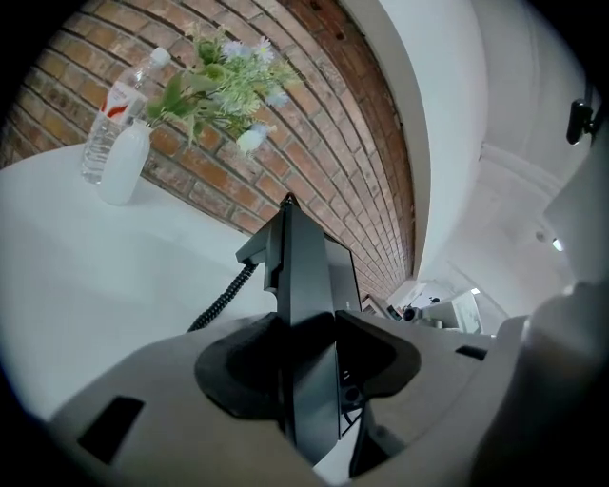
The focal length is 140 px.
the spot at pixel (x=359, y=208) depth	60.2 cm
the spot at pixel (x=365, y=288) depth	129.3 cm
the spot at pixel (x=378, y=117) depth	38.1 cm
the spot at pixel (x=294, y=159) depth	36.5 cm
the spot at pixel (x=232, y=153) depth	28.9 cm
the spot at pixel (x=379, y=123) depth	39.7 cm
